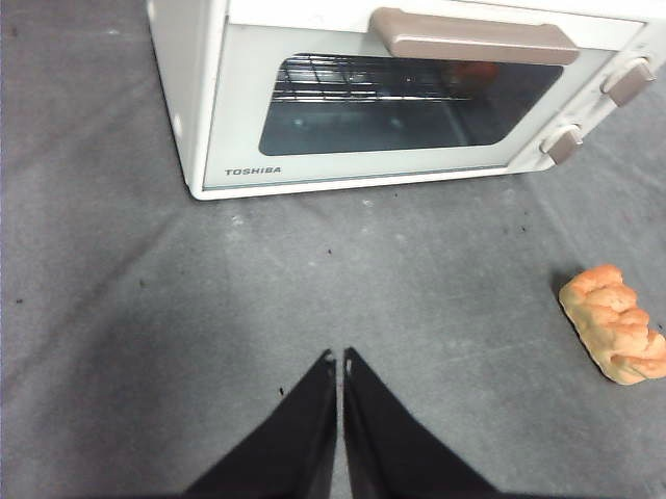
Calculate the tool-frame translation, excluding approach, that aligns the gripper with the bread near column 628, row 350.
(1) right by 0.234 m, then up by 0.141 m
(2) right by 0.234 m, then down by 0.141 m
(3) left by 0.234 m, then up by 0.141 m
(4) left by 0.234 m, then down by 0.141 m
2
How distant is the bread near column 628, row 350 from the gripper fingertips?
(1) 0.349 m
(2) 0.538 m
1
